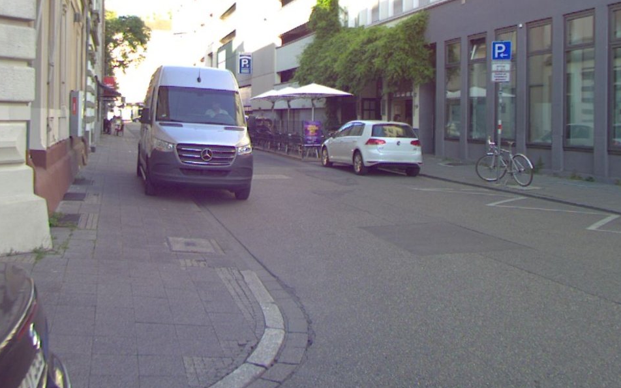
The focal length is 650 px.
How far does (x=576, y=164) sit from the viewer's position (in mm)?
16570

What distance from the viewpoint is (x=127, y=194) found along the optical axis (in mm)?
11251

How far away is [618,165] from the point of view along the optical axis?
1534 centimetres

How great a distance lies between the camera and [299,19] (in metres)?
38.0

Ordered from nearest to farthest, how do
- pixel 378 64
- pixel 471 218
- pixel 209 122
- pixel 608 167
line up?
pixel 471 218, pixel 209 122, pixel 608 167, pixel 378 64

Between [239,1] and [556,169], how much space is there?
42.8 m

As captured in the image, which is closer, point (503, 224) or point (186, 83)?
point (503, 224)

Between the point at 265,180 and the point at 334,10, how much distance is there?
1802 centimetres

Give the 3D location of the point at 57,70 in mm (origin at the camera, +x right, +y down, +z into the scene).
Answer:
(-4578, -2134, 11112)

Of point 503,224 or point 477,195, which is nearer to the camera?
point 503,224

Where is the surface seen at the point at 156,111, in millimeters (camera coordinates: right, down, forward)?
(-2950, -1513, 12106)

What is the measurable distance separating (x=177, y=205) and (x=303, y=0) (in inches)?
1124

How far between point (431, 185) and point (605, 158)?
4134mm

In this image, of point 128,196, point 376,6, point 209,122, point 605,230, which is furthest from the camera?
point 376,6

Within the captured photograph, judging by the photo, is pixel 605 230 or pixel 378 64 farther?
pixel 378 64

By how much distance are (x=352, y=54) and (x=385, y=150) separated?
372 inches

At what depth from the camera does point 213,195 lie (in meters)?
12.7

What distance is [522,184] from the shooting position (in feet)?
49.6

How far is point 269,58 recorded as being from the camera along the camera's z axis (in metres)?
44.8

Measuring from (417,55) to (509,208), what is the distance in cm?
1293

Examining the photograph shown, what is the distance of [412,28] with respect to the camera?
75.7 feet

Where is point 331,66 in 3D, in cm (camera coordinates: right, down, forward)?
(87, -529, 2798)

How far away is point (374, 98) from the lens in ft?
96.2
